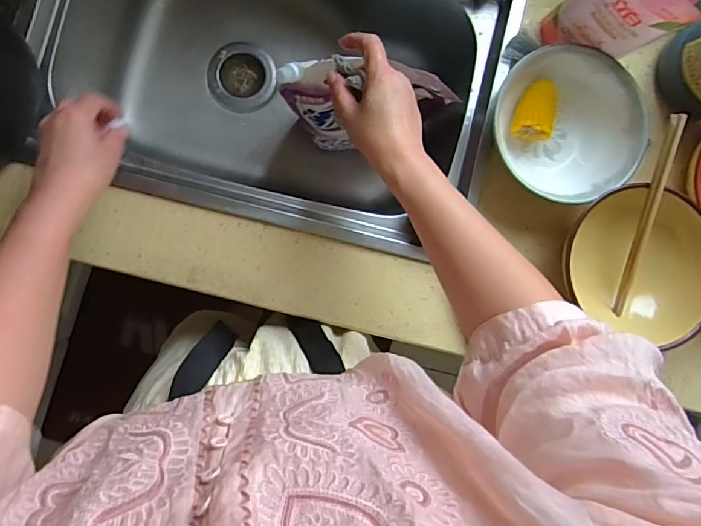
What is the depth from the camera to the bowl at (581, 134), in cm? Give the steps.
Opposite edges: (571, 44), (571, 204)
True span across the line of sight ≈ 18.4 cm
Apparent span = 204 - 44 = 160 px
Focal length ≈ 460 px
Distance from the camera = focal length · true span / apparent span = 460 · 18.4 / 160 = 52.9 cm
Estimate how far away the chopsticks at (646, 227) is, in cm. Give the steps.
Opposite edges: (679, 114), (617, 317)
True span across the line of sight ≈ 23.4 cm
Apparent span = √((679 - 617)² + (317 - 114)²) = 212 px
Distance from the camera = focal length · true span / apparent span = 460 · 23.4 / 212 = 50.8 cm
